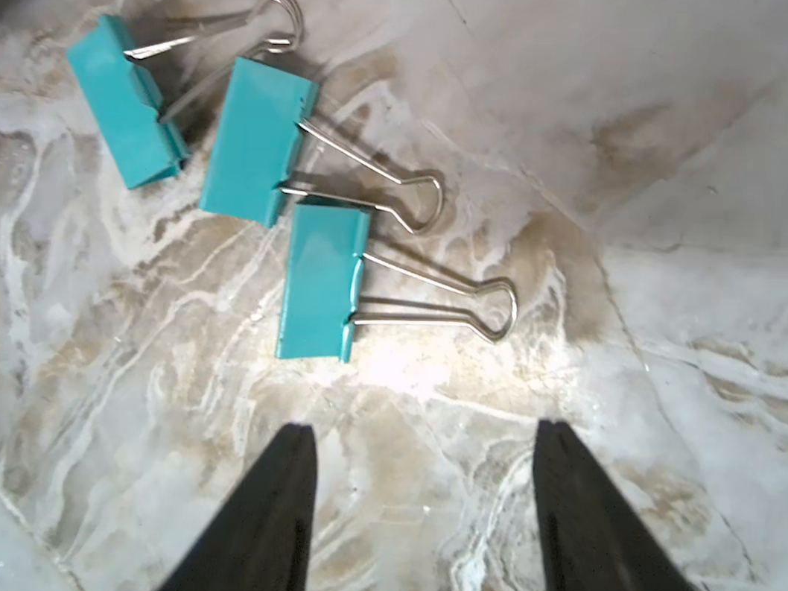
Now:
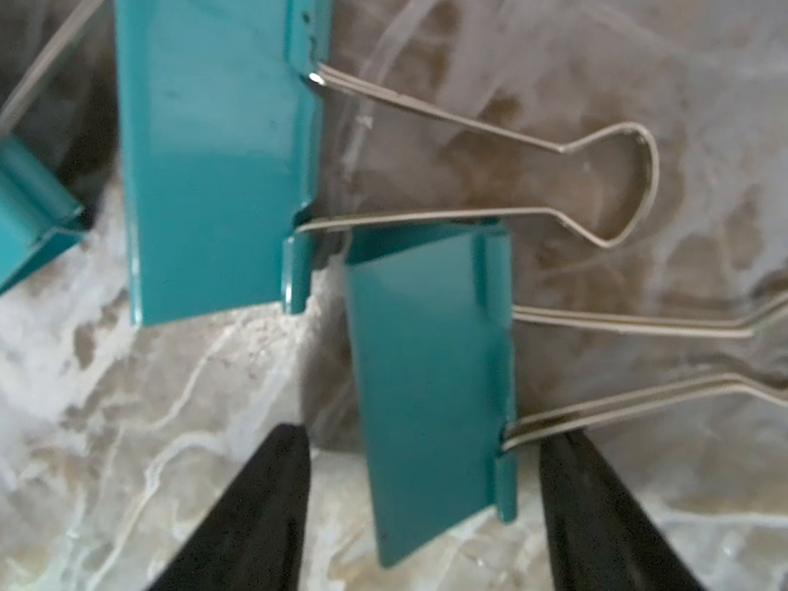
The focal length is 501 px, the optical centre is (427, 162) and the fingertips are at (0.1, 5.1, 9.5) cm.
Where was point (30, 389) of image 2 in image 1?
[124, 248]
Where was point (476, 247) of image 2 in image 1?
[355, 216]
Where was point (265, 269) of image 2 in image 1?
[260, 204]
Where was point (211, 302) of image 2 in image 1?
[232, 214]
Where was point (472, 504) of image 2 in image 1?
[329, 350]
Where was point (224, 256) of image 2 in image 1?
[244, 193]
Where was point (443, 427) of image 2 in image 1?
[322, 297]
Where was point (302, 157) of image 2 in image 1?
[288, 157]
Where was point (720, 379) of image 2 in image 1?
[462, 318]
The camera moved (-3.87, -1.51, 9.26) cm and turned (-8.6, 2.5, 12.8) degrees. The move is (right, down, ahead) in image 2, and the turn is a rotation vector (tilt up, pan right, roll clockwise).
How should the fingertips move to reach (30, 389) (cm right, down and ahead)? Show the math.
Match in image 1: (124, 248)
Lens distortion: small
Without the rotation = (124, 248) rotated by (8.6, -2.5, -12.8) degrees = (120, 241)
Parallax in y = 241 − 389 = -148 px
Pixels from centre = 241 − 162 = 79 px
Depth = (focal length × move down − pixels from centre × move ahead) ÷ parallax = (501 × (-1.51) − 79 × 9.26) ÷ (-148) = (-756.51 − 731.54) ÷ (-148) = -1488.05 ÷ (-148) = 10.1 cm
Right of the camera ≈ -8.0 cm
Down from the camera ≈ 4.3 cm
Offset = (right, down, depth) − fingertips = (-8.0, 4.3, 10.1) − (0.1, 5.1, 9.5) = (-8.1, -0.8, 0.6) cm
Between the fingers? no
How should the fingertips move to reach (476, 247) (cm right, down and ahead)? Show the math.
Match in image 1: (355, 216)
Lens distortion: small
Without the rotation = (355, 216) rotated by (8.6, -2.5, -12.8) degrees = (339, 158)
Parallax in x = 339 − 476 = -137 px
Pixels from centre = 339 − 427 = -88 px
Depth = (focal length × move right − pixels from centre × move ahead) ÷ parallax = (501 × (-3.87) − (-88) × 9.26) ÷ (-137) = (-1938.87 − (-814.88)) ÷ (-137) = -1123.99 ÷ (-137) = 8.2 cm
Right of the camera = (x − centre x) × depth ÷ focal length = (476 − 427) × 8.2 ÷ 501 = 0.8 cm
Down from the camera = (y − centre y) × depth ÷ focal length = (247 − 162) × 8.2 ÷ 501 = 1.4 cm
Offset = (right, down, depth) − fingertips = (0.8, 1.4, 8.2) − (0.1, 5.1, 9.5) = (0.7, -3.7, -1.3) cm
Between the fingers? no
